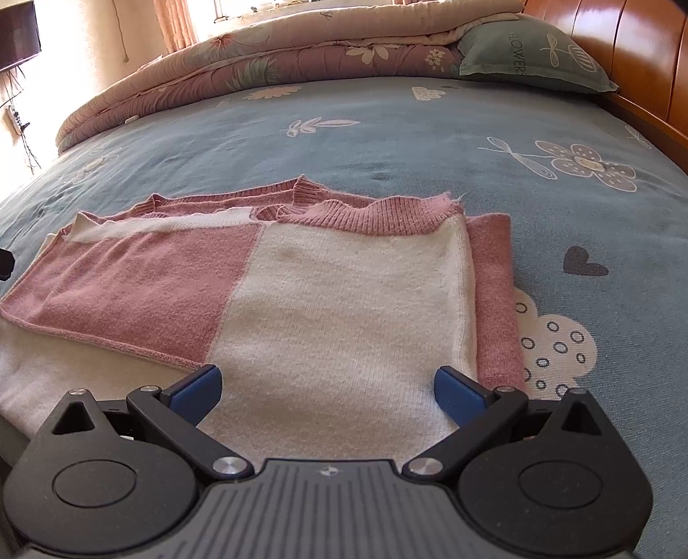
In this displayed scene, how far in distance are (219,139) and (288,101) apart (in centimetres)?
22.3

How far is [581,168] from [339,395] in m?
0.415

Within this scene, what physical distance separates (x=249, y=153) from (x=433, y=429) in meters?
0.424

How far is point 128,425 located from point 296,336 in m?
0.100

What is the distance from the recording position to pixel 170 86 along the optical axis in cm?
87.9

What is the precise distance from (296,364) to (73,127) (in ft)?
5.344

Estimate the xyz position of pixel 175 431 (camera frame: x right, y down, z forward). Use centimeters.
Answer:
(-3.9, 3.5, 6.4)

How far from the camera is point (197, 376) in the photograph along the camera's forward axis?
110 millimetres

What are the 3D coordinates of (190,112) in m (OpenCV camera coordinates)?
(-0.406, -0.456, 0.746)

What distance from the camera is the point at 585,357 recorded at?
15.5 centimetres

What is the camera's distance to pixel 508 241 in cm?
20.8

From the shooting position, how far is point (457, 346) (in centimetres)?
15.1

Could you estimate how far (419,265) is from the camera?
20.5cm

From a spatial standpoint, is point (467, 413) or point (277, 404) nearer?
point (467, 413)

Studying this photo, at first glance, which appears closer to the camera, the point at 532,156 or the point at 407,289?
the point at 407,289

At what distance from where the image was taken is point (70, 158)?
2.500 feet

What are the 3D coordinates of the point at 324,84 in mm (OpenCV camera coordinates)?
(-45, -512, 767)

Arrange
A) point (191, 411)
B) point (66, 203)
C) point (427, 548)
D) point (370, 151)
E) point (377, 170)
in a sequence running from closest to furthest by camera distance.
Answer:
1. point (427, 548)
2. point (191, 411)
3. point (377, 170)
4. point (370, 151)
5. point (66, 203)

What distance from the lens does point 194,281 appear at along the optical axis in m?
0.202

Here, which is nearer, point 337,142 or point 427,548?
point 427,548

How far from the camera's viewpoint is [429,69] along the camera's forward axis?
756mm

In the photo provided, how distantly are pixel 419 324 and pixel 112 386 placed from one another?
0.181 m

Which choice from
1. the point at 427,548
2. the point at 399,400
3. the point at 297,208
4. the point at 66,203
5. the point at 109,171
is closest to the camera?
the point at 427,548
